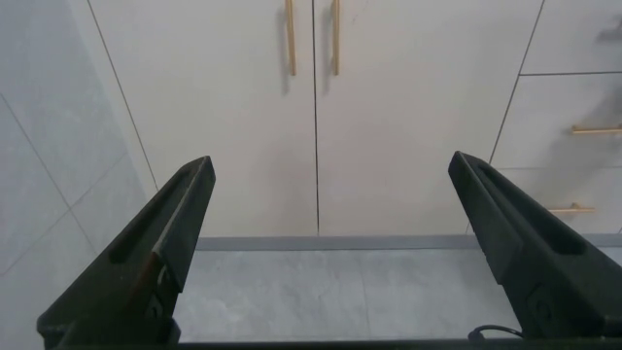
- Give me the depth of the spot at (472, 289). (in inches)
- 34.8 inches
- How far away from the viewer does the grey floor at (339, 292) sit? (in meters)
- 0.893 meters
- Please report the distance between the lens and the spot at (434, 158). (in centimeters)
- 75.0 centimeters
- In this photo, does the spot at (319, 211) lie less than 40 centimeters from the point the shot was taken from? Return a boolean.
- false
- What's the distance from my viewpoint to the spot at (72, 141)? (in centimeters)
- 55.4 centimeters
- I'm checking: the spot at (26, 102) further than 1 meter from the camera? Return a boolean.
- false
